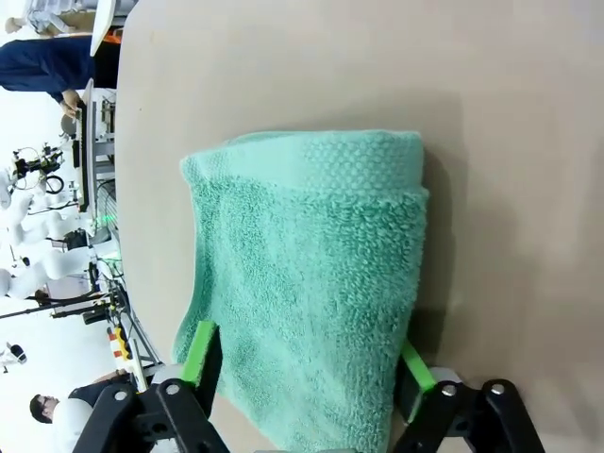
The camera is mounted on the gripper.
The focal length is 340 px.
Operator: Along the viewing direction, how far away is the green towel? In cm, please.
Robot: 12.0
